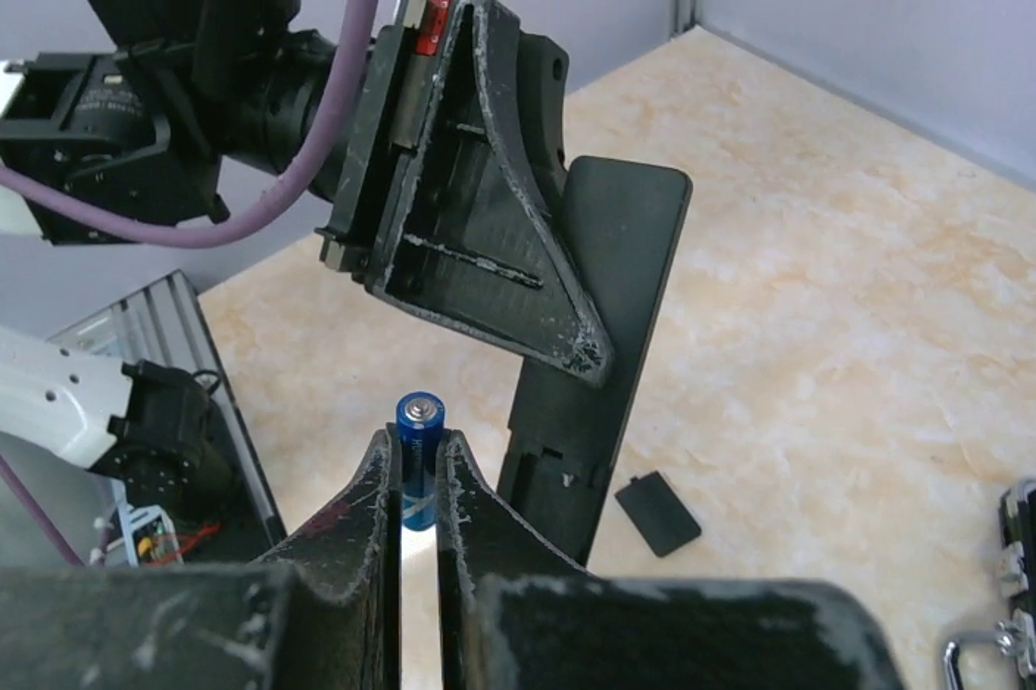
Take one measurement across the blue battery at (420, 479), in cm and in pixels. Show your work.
Physical size ≈ 3.2 cm
Opposite edges: (420, 392), (420, 530)
Size in the image = 530 - 392 = 138 px
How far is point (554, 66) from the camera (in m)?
0.228
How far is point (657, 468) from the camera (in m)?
0.486
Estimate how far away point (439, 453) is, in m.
0.128
